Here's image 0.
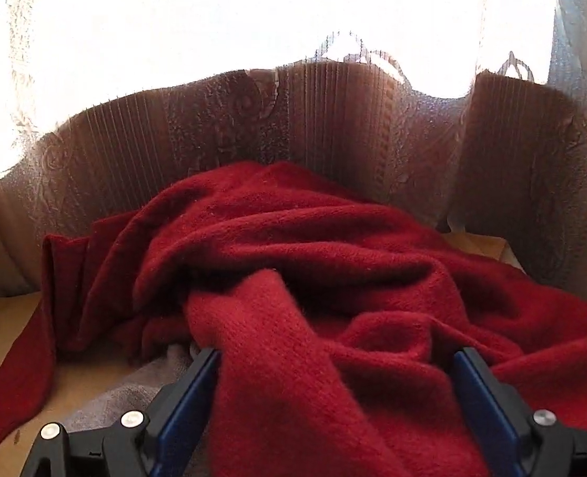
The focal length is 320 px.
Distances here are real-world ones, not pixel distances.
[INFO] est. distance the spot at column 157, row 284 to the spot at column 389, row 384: 0.134 m
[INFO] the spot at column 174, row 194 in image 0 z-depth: 0.202 m
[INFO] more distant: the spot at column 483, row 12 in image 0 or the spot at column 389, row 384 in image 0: The spot at column 483, row 12 in image 0
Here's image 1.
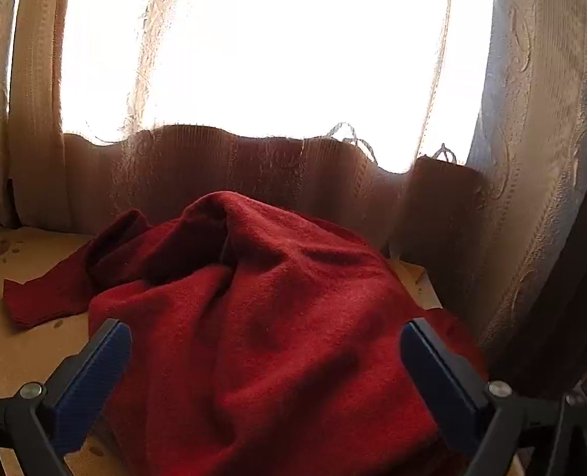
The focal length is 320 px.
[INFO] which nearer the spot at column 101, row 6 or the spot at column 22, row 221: The spot at column 101, row 6
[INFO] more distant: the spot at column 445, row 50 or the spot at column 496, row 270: The spot at column 496, row 270
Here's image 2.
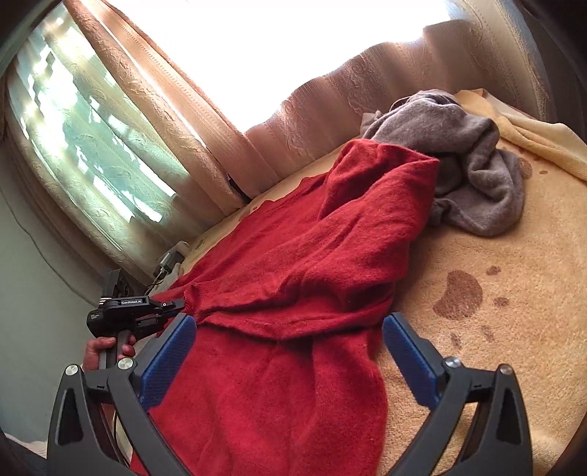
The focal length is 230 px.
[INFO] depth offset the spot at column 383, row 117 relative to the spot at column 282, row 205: -0.188 m
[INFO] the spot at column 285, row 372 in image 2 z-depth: 0.166 m
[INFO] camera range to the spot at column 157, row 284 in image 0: 0.168 m
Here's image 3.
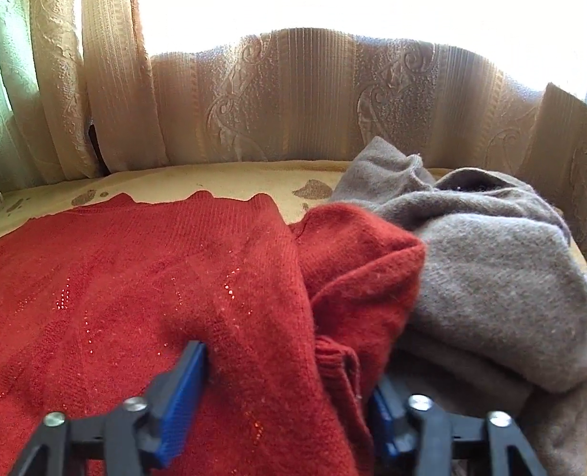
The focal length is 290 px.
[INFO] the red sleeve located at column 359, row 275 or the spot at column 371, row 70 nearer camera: The red sleeve located at column 359, row 275
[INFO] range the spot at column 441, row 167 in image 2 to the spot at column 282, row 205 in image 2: 0.287 m
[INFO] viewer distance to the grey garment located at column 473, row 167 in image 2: 0.140 m
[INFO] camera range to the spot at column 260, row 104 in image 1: 0.345 m
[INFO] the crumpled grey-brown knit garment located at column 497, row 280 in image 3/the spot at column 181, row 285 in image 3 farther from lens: The spot at column 181, row 285 in image 3
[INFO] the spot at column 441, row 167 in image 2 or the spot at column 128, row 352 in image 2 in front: The spot at column 441, row 167 in image 2
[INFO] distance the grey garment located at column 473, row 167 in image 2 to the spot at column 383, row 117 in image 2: 0.130 m
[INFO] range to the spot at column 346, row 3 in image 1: 0.291 m
